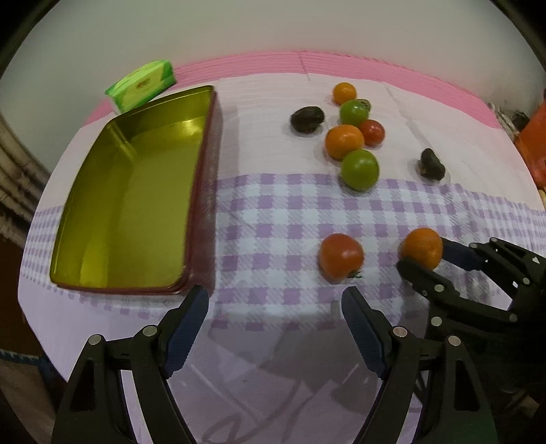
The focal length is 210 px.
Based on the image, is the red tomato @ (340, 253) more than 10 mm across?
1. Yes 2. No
1. Yes
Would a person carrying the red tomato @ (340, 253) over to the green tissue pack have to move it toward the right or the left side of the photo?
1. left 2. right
1. left
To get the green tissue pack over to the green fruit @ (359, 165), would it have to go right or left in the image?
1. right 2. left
1. right
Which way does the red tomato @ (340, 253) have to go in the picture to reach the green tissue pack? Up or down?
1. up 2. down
1. up
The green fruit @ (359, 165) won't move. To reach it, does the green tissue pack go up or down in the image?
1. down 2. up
1. down
